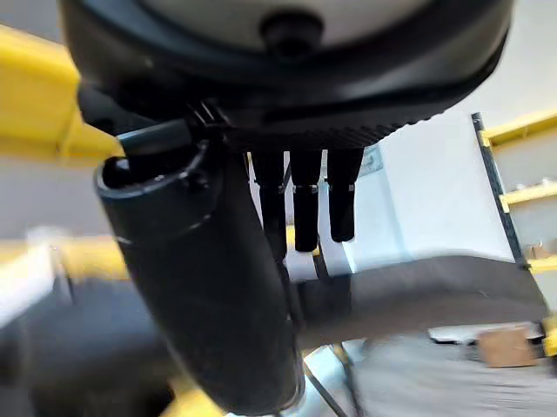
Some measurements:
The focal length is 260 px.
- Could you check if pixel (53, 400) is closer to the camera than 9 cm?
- no
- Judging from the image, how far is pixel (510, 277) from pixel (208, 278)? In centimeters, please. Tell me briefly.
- The real-world distance between pixel (510, 277) and pixel (208, 278) is approximately 13.1 cm.
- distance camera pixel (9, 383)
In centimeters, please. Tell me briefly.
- The z-distance from the camera to pixel (9, 383) is 12.6 cm.
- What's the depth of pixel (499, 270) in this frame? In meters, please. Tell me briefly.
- The distance from the camera to pixel (499, 270) is 0.116 m.
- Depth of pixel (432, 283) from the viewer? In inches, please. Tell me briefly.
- The depth of pixel (432, 283) is 4.2 in.
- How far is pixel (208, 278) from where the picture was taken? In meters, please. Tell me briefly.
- Seen from the camera, pixel (208, 278) lies at a depth of 0.068 m.
